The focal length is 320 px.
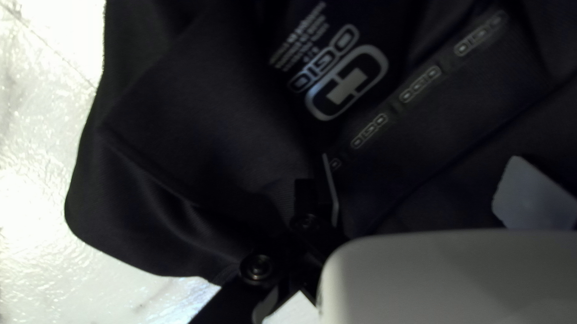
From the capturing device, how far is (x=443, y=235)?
0.08 meters

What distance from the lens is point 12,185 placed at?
22.2 cm

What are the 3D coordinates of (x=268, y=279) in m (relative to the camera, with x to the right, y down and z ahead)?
(-0.006, 0.034, 0.093)

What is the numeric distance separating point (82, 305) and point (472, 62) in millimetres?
329

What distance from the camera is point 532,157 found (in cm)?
15.7

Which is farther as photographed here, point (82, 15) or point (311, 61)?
point (82, 15)

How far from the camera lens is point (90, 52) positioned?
178mm

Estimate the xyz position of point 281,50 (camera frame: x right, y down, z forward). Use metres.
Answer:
(-0.003, -0.052, 0.149)

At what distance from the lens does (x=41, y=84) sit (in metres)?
0.19

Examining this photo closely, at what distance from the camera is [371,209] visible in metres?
0.17

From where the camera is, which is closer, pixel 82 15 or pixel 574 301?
pixel 574 301

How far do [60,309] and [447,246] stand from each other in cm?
32.3

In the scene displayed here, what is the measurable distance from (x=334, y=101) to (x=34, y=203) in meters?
0.23

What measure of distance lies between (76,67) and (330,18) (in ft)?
0.48

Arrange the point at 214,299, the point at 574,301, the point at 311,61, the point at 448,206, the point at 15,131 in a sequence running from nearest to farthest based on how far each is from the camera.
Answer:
the point at 574,301 < the point at 214,299 < the point at 311,61 < the point at 448,206 < the point at 15,131

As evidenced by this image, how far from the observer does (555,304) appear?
0.212ft

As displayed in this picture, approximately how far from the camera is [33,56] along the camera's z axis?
182 millimetres

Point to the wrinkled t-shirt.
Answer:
[180,137]
